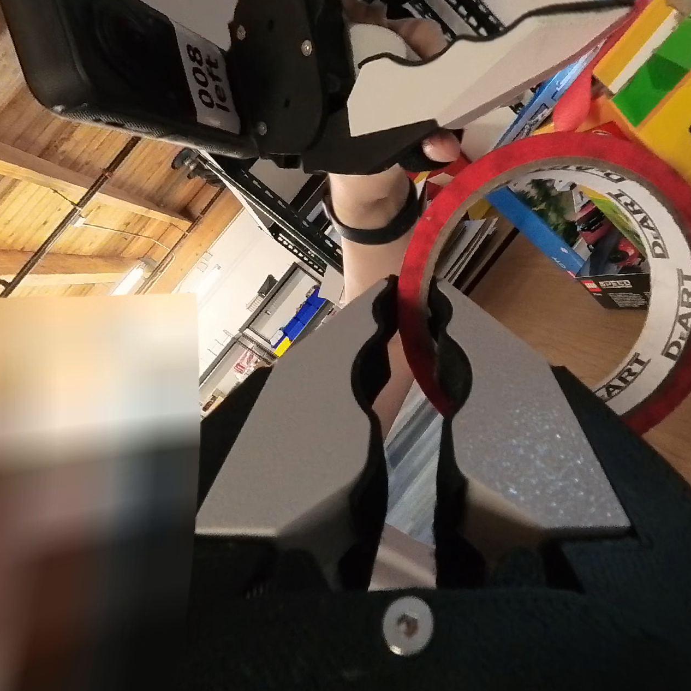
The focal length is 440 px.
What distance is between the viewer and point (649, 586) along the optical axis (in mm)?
53

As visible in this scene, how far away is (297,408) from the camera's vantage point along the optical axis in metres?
0.09

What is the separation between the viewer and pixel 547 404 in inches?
3.19

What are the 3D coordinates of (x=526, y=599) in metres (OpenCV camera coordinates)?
(0.022, 0.030, 0.051)

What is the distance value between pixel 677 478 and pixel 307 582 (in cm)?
5.9

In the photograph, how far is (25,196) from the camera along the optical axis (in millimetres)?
3655

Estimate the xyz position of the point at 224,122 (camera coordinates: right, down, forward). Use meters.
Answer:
(-0.050, -0.097, 0.196)

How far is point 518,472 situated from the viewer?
0.229 feet

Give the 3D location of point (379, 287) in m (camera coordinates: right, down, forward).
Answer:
(0.011, -0.017, 0.123)

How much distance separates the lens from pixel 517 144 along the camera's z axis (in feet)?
0.36

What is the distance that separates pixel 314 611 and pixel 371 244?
26.4 cm

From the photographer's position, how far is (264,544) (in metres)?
0.07

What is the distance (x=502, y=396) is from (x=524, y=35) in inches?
4.37

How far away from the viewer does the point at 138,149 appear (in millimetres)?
4445

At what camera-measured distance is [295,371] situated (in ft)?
0.32
